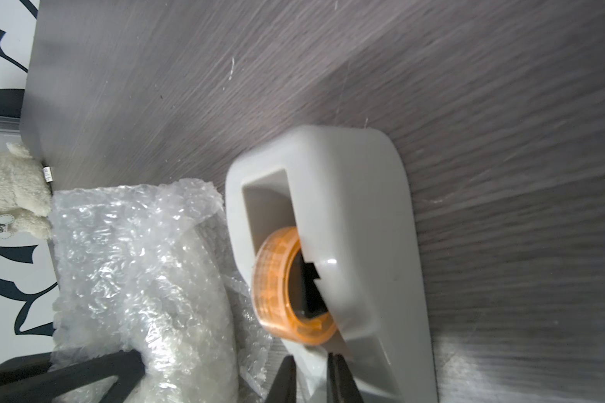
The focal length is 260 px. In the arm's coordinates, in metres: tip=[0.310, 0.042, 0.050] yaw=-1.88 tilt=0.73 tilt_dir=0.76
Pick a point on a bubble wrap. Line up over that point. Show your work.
Bubble wrap: pixel (154, 289)
Where the gripper would land: (321, 365)
Gap right in the image ≈ -0.108 m
Gap up in the image ≈ 0.004 m
Image right, in the arm's axes = (cos(yaw), sin(yaw)) = (cos(-1.88), sin(-1.88)) = (-0.304, -0.953)
Image up, in the arm's axes = (-sin(yaw), cos(yaw)) = (0.953, -0.304)
Move = gap right × image right + gap up × image up = -0.108 × (-0.304, -0.953) + 0.004 × (0.953, -0.304) = (0.037, 0.102) m
Target = tip + move = (0.310, 0.042) + (0.037, 0.102) = (0.347, 0.144) m
Distance to move = √(0.037² + 0.102²) = 0.109 m
Lined up before the move (within 0.02 m)? 0.109 ≥ 0.02, so no
